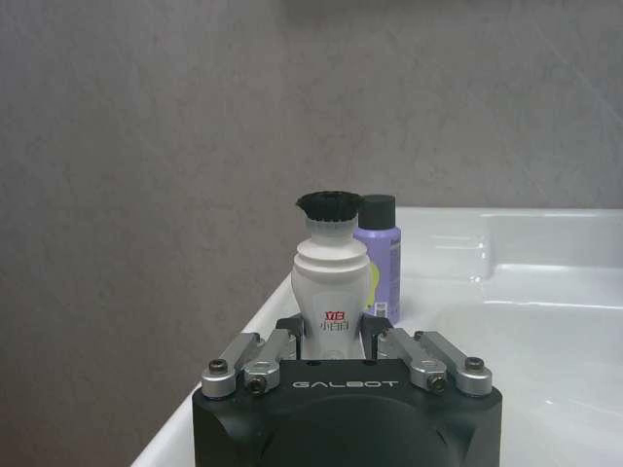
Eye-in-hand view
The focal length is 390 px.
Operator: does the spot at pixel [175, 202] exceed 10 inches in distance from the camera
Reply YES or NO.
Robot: YES
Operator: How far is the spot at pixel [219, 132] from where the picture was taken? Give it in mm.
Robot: Roughly 565 millimetres
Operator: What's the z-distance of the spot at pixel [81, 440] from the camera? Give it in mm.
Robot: Roughly 902 millimetres
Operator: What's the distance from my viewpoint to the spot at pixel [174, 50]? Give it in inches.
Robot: Roughly 21.5 inches
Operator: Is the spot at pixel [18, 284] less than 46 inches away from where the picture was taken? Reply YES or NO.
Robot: YES
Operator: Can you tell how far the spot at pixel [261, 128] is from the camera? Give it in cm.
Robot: Roughly 54.5 centimetres
